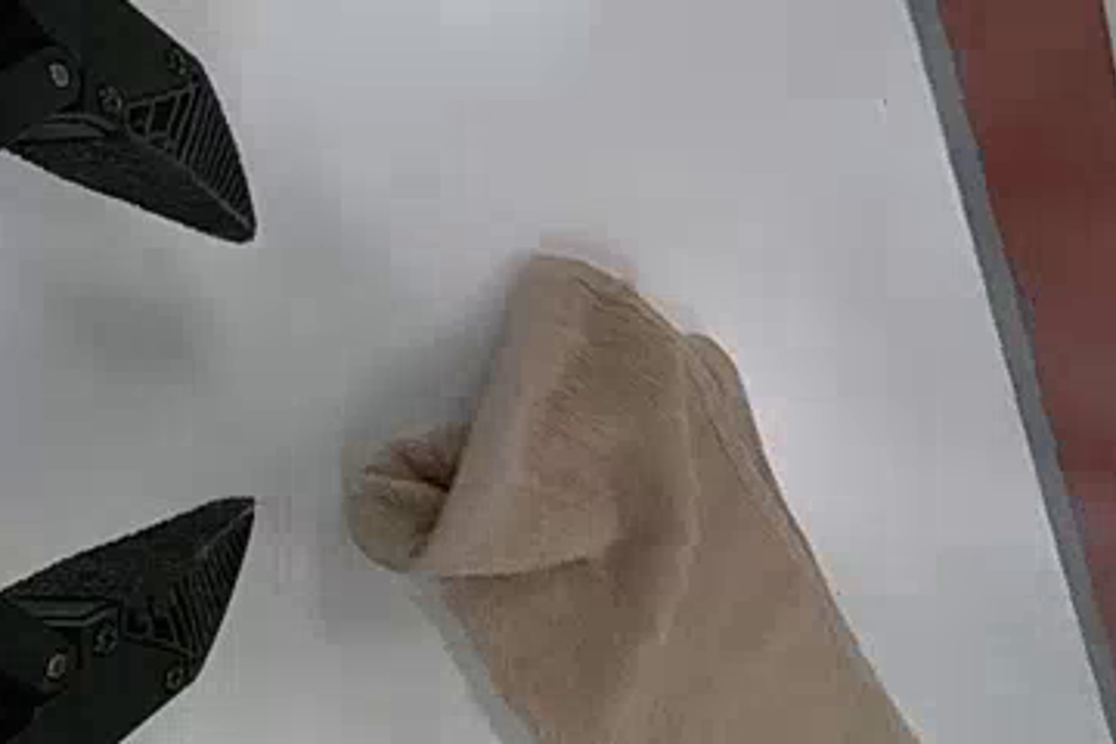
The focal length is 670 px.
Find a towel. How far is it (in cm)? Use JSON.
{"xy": [587, 513], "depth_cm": 28.6}
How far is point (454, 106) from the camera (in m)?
0.266
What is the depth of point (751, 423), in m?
0.331
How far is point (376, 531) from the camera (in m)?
0.258
